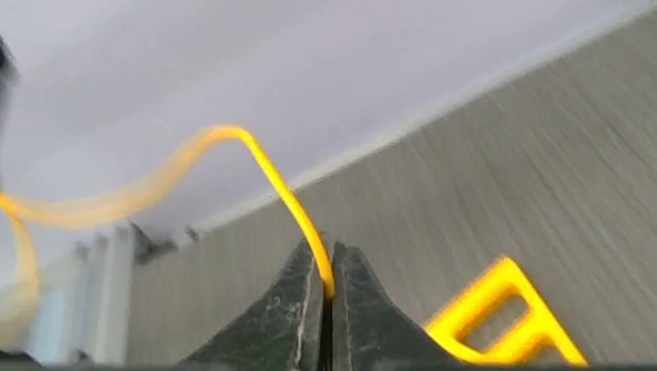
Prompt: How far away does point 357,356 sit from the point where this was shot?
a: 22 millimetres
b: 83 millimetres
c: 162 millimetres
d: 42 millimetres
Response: b: 83 millimetres

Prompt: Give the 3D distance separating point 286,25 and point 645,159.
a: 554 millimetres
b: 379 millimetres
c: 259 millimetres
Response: b: 379 millimetres

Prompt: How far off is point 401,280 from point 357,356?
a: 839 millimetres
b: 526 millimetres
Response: b: 526 millimetres

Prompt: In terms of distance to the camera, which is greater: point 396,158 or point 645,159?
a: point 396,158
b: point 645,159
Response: a: point 396,158

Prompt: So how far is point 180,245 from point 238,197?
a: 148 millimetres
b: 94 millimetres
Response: b: 94 millimetres

